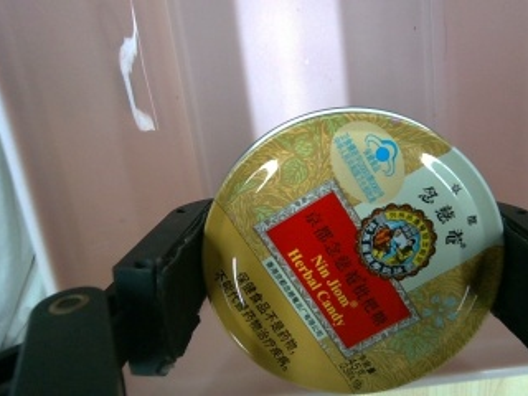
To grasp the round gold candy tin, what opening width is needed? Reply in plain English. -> About 2.3 inches, judging by the image.
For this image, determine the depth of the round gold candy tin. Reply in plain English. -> Looks like 2.7 inches.
